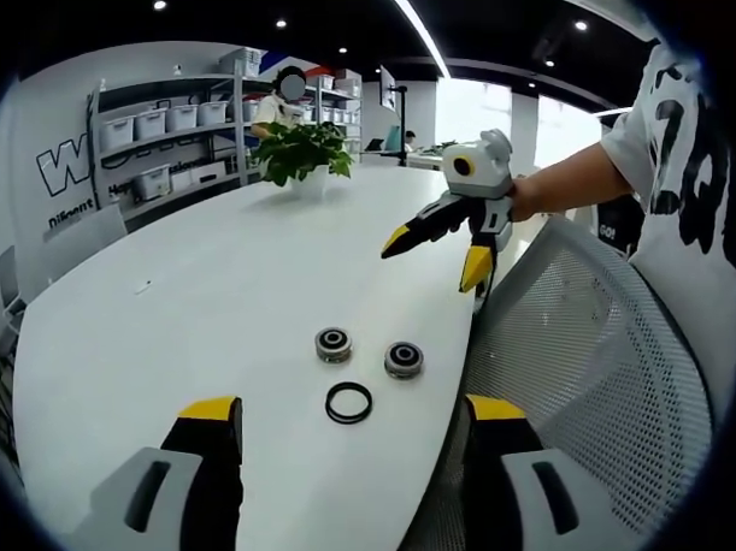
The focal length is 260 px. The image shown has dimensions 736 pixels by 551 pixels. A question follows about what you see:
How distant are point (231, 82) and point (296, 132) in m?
2.232

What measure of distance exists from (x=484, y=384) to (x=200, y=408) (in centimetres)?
27.9

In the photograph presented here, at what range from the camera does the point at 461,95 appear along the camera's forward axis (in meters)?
4.107

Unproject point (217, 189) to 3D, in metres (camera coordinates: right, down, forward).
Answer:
(-1.702, -0.997, 2.422)

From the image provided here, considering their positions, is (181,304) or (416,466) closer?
(416,466)

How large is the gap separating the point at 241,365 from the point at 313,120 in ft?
12.291

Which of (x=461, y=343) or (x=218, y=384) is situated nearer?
(x=218, y=384)

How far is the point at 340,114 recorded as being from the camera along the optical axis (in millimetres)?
3534

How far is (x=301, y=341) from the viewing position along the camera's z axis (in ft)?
0.982

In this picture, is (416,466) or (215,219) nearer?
(416,466)

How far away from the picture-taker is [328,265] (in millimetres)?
466

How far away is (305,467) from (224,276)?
37.6cm

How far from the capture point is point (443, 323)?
33.7 centimetres

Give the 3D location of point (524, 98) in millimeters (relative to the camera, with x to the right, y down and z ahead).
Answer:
(3262, -3713, 3565)

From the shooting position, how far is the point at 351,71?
3638mm

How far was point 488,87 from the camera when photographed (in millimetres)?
3788

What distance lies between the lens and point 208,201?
992 millimetres

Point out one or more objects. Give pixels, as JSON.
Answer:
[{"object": "loose black rubber ring", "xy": [349, 402]}]
